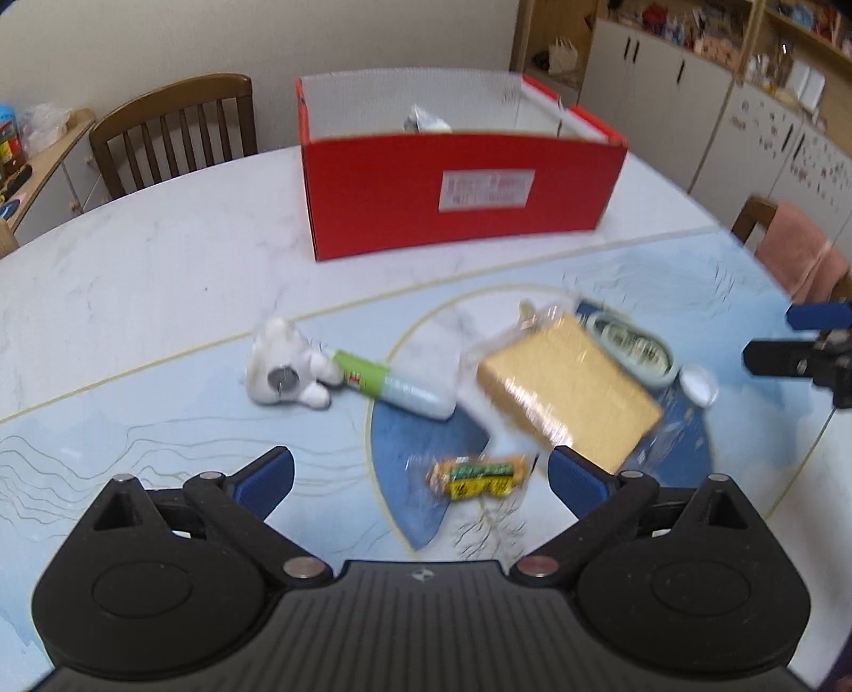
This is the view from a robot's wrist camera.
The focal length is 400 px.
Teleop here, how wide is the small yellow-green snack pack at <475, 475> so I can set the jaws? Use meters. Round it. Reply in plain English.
To fit around the small yellow-green snack pack at <475, 475>, the fingers should spread 0.02 m.

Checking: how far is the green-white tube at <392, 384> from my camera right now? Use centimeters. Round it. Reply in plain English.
The depth of the green-white tube at <392, 384> is 24 cm.

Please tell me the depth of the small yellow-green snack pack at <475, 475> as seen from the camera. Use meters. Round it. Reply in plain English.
The z-distance from the camera to the small yellow-green snack pack at <475, 475> is 0.20 m.

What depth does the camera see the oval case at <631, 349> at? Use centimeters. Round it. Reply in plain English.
The oval case at <631, 349> has a depth from the camera of 27 cm.

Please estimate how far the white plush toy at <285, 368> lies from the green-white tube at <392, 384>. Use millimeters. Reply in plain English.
Straight-line distance, the white plush toy at <285, 368> to the green-white tube at <392, 384>: 63 mm.

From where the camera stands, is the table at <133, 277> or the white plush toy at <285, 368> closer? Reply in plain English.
Between the table at <133, 277> and the white plush toy at <285, 368>, the lens is nearest to the white plush toy.

